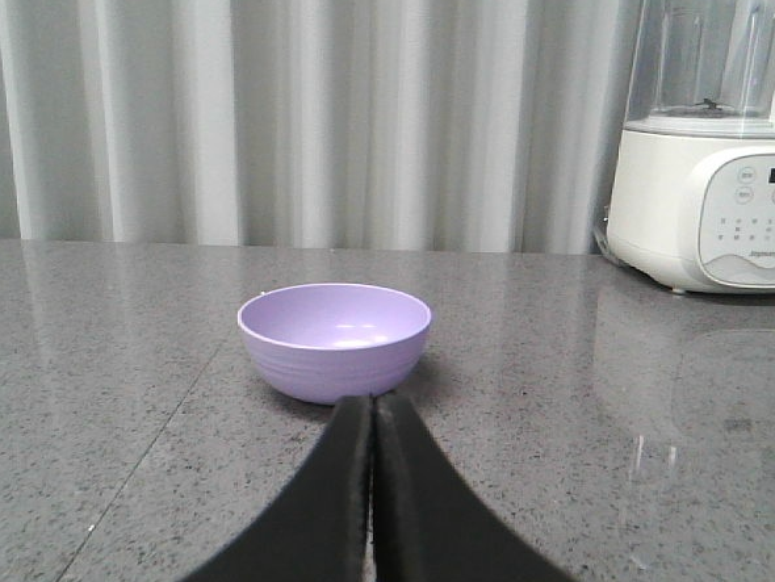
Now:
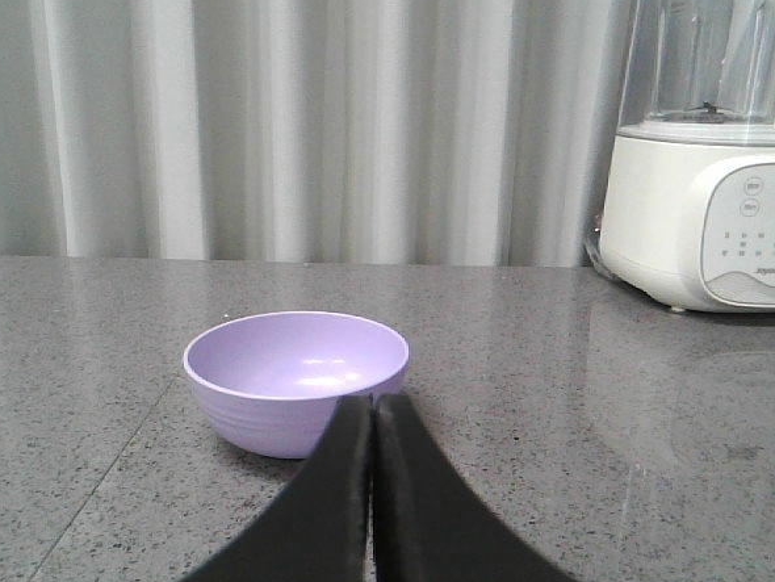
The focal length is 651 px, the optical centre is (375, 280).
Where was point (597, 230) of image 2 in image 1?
[605, 219]
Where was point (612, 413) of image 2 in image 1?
[611, 374]
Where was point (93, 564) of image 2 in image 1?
[170, 480]
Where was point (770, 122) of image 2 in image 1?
[765, 117]
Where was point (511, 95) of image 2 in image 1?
[525, 92]
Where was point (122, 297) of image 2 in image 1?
[167, 277]
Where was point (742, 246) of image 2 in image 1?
[737, 231]
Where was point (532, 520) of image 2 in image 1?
[537, 454]
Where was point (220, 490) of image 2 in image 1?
[270, 428]
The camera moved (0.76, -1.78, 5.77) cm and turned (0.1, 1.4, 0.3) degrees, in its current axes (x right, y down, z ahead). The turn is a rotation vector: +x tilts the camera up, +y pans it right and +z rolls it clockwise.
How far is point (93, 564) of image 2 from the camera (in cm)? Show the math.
Same point in image 1: (170, 480)
Lens distortion: small
Without the rotation = (170, 480) rotated by (-0.1, -1.4, -0.3) degrees = (153, 484)
Disparity in y = 484 − 564 = -80 px
Pixels from centre = 484 − 280 = 204 px
Depth = (focal length × move down − pixels from centre × move ahead) ÷ disparity = (651 × (-1.78) − 204 × 5.77) ÷ (-80) = (-1158.78 − 1177.08) ÷ (-80) = -2335.86 ÷ (-80) = 29.2 cm
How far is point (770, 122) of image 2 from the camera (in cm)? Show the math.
Same point in image 1: (765, 117)
Lens distortion: small
Without the rotation = (765, 117) rotated by (-0.1, -1.4, -0.3) degrees = (743, 119)
Disparity in x = 743 − 770 = -27 px
Pixels from centre = 743 − 375 = 368 px
Depth = (focal length × move right − pixels from centre × move ahead) ÷ disparity = (651 × 0.76 − 368 × 5.77) ÷ (-27) = (494.76 − 2123.36) ÷ (-27) = -1628.6 ÷ (-27) = 60.3 cm
